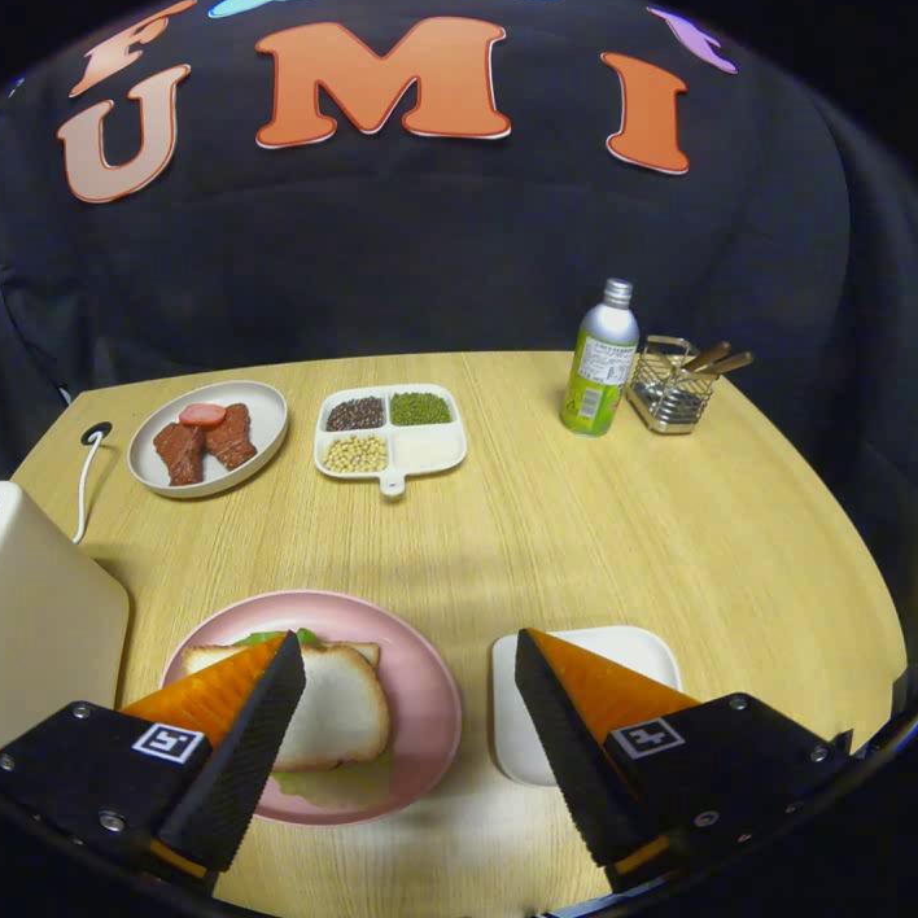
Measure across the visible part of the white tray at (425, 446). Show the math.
True size ≈ 16.6 cm
Opposite edges: (315, 440), (466, 440)
Size in pixels = 466 - 315 = 151 px
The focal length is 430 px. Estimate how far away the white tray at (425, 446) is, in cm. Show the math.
Depth = focal length × true size / size in pixels = 430 × 16.6 / 151 = 47.3 cm
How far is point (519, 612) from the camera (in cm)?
30.6
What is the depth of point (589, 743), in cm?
6.9
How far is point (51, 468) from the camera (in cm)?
44.7
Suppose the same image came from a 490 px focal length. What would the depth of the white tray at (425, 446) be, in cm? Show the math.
Depth = focal length × true size / size in pixels = 490 × 16.6 / 151 = 53.9 cm
